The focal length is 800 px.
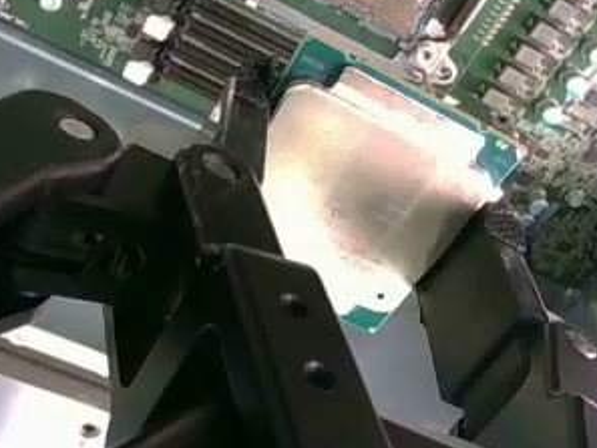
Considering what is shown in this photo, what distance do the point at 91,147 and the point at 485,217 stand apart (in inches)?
2.98

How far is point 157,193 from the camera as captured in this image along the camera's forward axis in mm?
112

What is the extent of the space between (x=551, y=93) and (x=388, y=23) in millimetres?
73

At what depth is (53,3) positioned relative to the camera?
0.30 m

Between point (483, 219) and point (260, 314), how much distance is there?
7.4cm

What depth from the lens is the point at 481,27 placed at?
299 millimetres

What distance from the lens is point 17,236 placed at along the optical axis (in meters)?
0.10

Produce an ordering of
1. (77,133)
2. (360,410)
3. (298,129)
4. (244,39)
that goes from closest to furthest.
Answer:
(360,410), (77,133), (298,129), (244,39)

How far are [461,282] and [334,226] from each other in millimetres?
25

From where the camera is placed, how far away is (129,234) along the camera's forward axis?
0.11 m

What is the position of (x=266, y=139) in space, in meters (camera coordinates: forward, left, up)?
(0.133, 0.005, 0.014)

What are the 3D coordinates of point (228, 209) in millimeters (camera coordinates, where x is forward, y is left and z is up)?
(105, 9, 2)

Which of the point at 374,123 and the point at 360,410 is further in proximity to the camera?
the point at 374,123

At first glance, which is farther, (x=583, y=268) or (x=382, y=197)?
(x=583, y=268)

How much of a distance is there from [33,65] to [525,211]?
0.21m

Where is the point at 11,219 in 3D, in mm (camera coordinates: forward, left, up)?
(96, 34, 0)

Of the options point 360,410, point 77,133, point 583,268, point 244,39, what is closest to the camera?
point 360,410

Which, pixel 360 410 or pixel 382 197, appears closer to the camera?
pixel 360 410

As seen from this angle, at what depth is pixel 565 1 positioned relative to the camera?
0.940 feet

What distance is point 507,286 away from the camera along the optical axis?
13.3 centimetres

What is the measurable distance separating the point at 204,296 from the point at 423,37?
0.23 metres

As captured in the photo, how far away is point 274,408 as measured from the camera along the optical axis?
0.241ft

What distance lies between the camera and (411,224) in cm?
14.9
